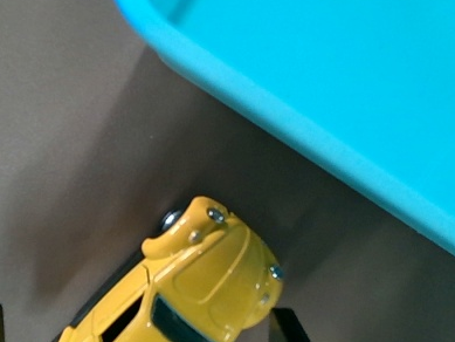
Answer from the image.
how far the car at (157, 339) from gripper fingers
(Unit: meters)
0.024 metres.

